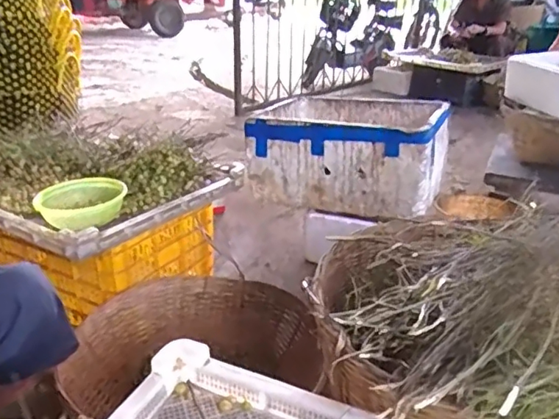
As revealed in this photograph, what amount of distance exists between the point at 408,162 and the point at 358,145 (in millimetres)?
140

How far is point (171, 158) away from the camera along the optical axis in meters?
1.278

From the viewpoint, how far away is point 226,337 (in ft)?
4.031

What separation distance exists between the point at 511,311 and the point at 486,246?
3.41 inches

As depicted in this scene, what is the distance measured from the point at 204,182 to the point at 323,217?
373mm

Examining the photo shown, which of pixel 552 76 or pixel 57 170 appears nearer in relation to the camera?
pixel 57 170

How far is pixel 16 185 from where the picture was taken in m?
1.387

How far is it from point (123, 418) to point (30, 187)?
938 millimetres

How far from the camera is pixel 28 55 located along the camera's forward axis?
1835mm

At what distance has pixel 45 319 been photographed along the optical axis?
0.822 metres

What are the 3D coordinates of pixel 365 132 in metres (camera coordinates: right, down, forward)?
(0.226, -0.203, 1.425)

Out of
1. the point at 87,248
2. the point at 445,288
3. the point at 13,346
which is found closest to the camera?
the point at 445,288

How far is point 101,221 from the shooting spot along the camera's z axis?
1164 mm

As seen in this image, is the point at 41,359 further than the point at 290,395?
Yes

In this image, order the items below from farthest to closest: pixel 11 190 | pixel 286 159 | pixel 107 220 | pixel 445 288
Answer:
pixel 286 159
pixel 11 190
pixel 107 220
pixel 445 288

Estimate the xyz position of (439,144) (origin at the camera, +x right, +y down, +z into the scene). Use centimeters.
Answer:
(48.0, -19.5, 162.1)

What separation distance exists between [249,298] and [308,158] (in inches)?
18.73

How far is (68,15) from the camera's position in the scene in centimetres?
196.6

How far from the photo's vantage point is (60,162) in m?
1.439

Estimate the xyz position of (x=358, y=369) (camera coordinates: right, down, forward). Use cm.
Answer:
(9.7, 19.7, 66.5)

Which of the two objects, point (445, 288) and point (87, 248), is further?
point (87, 248)

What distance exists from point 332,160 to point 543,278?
0.836 m

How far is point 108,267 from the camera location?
1.160 meters
